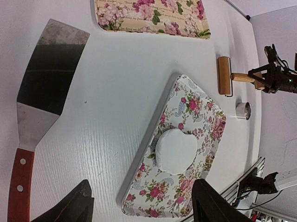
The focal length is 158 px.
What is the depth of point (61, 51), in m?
0.200
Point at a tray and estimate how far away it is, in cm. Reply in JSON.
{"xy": [205, 118], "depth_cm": 36.3}
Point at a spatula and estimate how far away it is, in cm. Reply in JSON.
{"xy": [42, 92], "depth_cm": 18.8}
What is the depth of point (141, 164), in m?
0.271
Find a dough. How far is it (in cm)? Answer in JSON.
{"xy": [176, 150], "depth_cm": 30.0}
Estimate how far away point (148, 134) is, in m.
0.281
